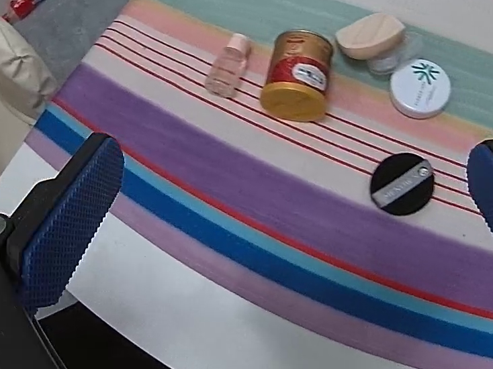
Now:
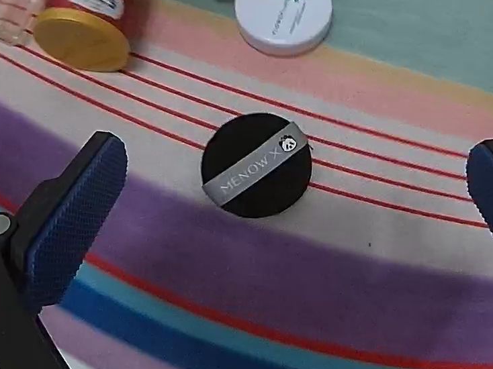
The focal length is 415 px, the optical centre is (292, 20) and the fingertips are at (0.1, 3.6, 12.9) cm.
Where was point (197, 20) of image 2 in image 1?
[362, 90]
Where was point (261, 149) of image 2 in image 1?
[407, 174]
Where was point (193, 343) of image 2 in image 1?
[358, 296]
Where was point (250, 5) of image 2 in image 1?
[400, 85]
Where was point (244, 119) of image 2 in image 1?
[396, 157]
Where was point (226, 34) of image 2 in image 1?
[381, 101]
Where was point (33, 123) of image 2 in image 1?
[247, 154]
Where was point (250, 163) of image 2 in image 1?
[400, 182]
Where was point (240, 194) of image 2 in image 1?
[393, 201]
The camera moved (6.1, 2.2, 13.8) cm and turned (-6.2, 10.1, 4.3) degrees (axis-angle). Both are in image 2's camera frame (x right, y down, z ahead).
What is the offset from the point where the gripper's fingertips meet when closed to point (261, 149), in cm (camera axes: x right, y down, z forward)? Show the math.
In image 1: (407, 174)
Lens distortion: too large to triangulate
Estimated depth ~ 19.3 cm
Right of the camera ~ -1.5 cm
Down from the camera ~ 6.2 cm
From the fingertips = (right, down, depth) - fingertips = (-1.5, 6.2, 19.3) - (0.1, 3.6, 12.9) = (-1.6, 2.6, 6.4) cm
Is that point where the fingertips would close? no
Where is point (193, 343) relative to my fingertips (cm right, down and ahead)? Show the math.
In image 1: (358, 296)
Lens distortion: too large to triangulate
Estimated depth ~ 14.9 cm
Right of the camera ~ -4.7 cm
Down from the camera ~ 15.4 cm
From the fingertips = (right, down, depth) - fingertips = (-4.7, 15.4, 14.9) - (0.1, 3.6, 12.9) = (-4.8, 11.8, 2.0) cm
Is that point where the fingertips would close? no
